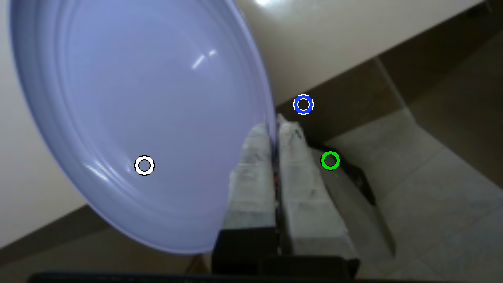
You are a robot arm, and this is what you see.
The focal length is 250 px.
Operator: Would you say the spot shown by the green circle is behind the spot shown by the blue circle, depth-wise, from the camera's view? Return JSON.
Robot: {"answer": false}
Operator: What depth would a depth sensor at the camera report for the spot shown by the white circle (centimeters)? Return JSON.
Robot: {"answer_cm": 18.8}
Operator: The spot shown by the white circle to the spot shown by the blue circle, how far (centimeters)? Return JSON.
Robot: {"answer_cm": 97.8}
